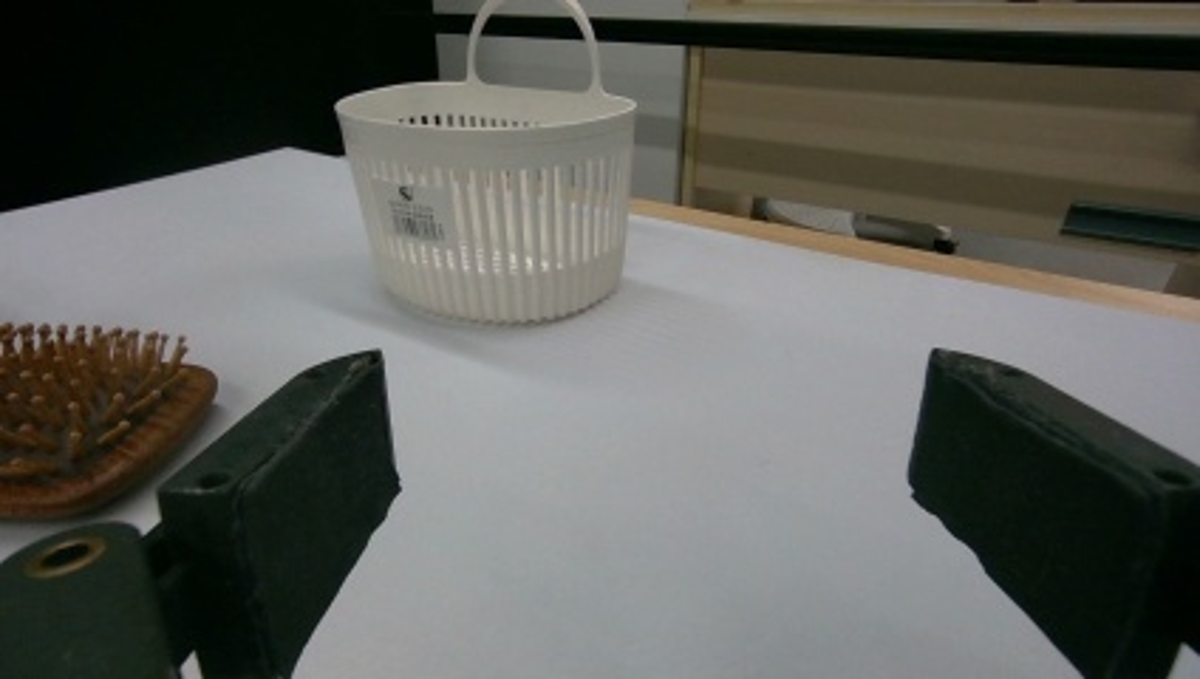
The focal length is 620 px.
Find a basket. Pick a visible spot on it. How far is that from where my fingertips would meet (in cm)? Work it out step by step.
Where the fingertips would meet: pixel (646, 375), depth ≈ 11.2 cm
Basket: pixel (488, 199), depth ≈ 28.1 cm
Ahead = object depth − fingertip depth = 28.1 − 11.2 = 16.9 cm
Right of the fingertips ≈ -5.9 cm
Down from the fingertips ≈ -7.0 cm
Distance = √(ahead² + right² + down²) = √(16.9² + (-5.9)² + (-7.0)²) = 19.2 cm
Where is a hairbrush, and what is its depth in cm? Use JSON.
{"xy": [86, 411], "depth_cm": 21.1}
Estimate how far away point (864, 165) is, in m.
1.329
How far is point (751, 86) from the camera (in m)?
1.362
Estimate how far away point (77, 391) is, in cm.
21.3
